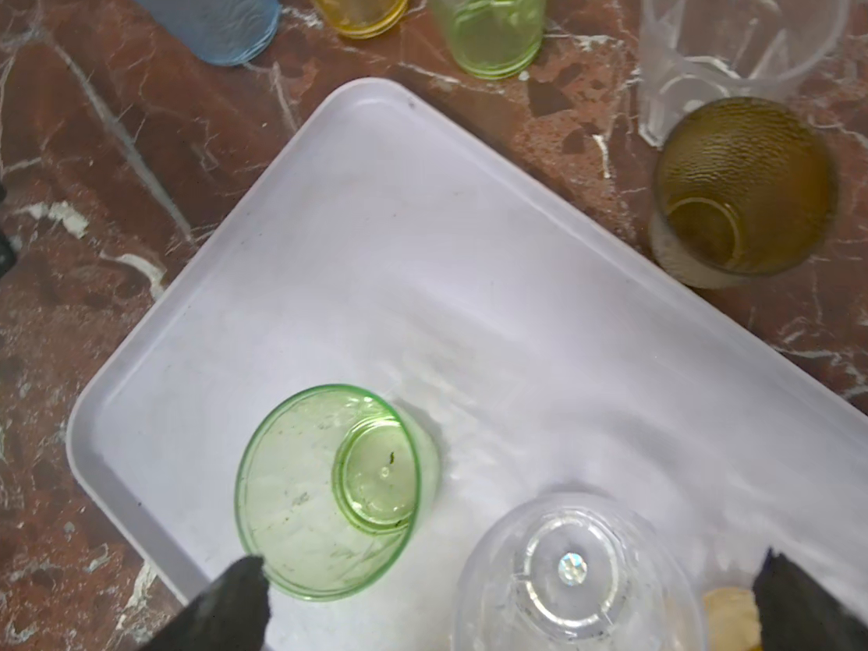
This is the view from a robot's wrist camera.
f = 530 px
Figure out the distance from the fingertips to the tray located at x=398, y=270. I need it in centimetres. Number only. 22.5
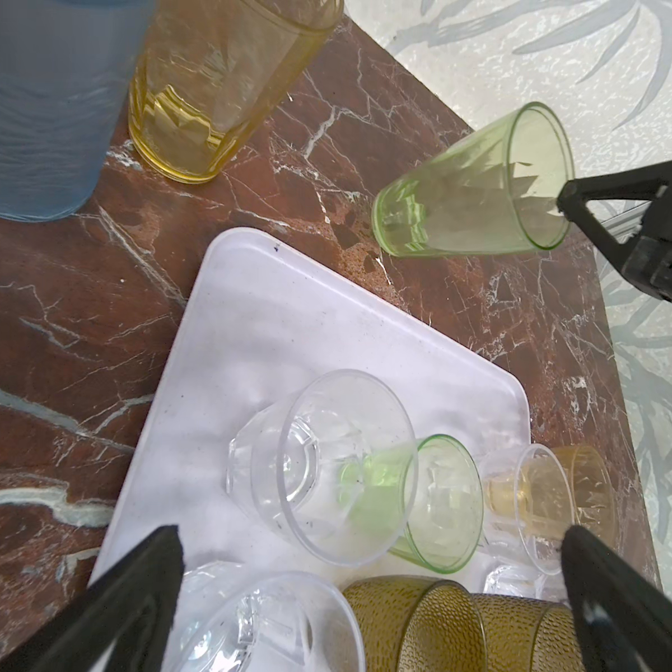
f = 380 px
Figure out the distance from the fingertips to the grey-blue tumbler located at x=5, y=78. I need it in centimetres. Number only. 17.4
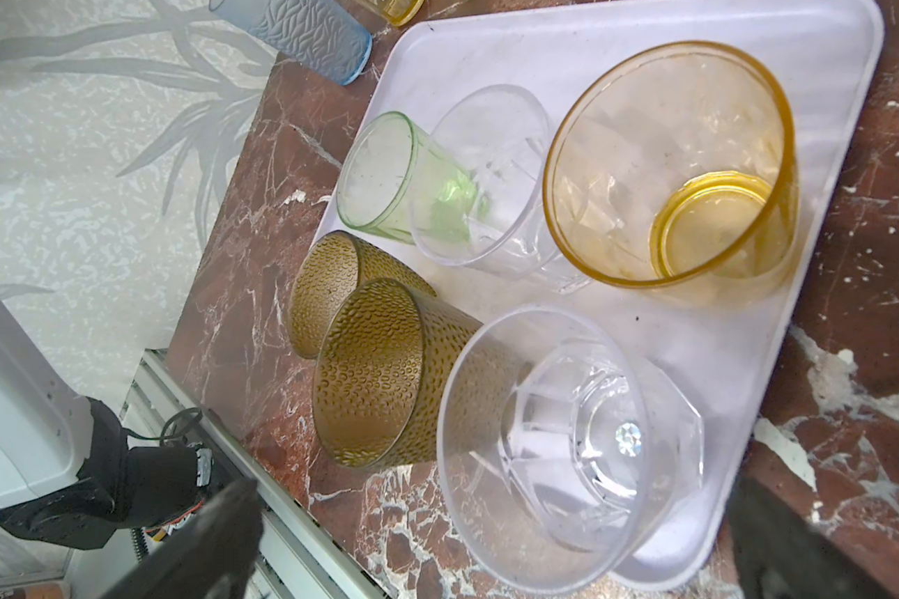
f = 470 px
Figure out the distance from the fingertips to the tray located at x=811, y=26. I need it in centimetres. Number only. 24.8
